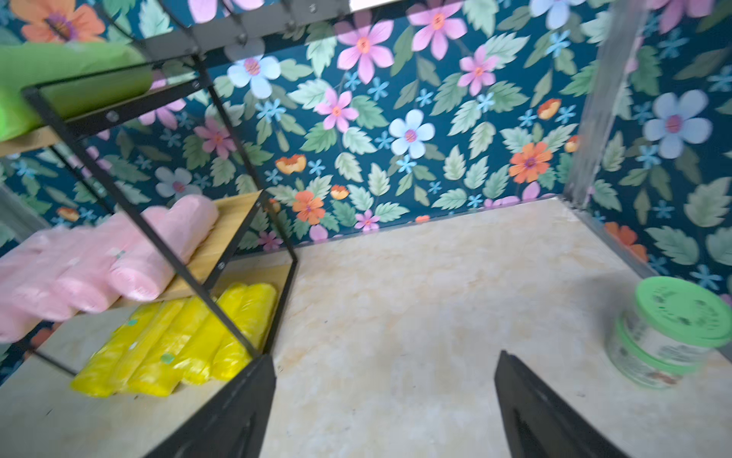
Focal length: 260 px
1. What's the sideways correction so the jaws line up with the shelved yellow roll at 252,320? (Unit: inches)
7.7 in left
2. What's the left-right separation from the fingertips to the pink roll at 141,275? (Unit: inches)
9.9 in left
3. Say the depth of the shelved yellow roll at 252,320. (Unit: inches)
~15.6 in
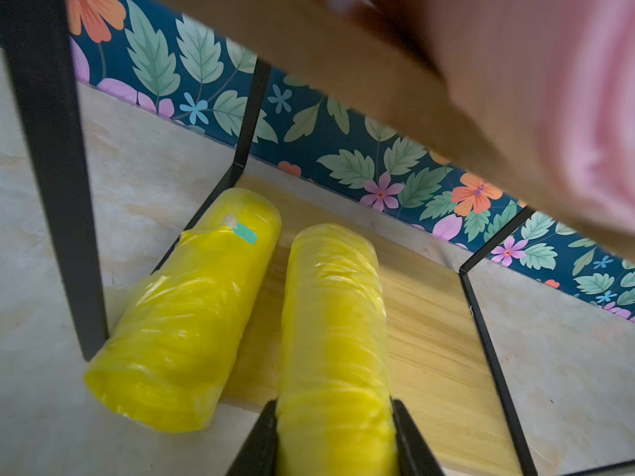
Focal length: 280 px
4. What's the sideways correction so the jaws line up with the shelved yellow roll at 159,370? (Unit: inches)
2.7 in left
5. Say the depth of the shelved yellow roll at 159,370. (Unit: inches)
~4.2 in
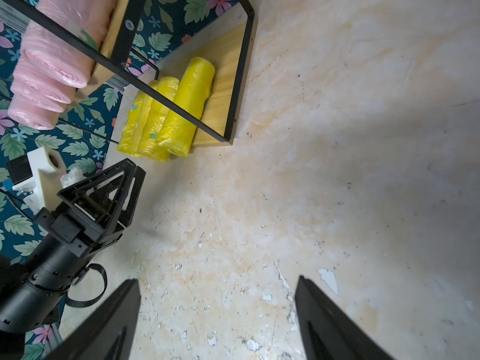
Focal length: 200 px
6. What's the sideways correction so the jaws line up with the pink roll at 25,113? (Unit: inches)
9.9 in left
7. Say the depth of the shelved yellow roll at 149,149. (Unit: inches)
~13.2 in
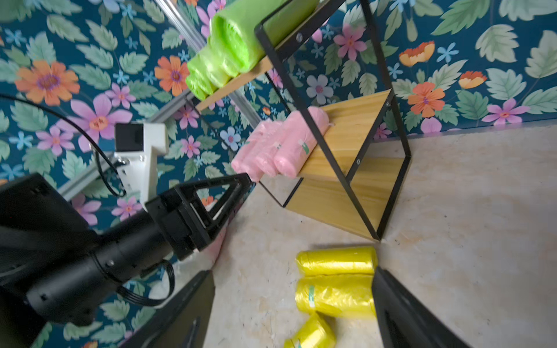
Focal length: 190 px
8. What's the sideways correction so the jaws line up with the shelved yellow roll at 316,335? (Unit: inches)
1.6 in right
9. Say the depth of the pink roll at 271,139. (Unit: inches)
~14.9 in
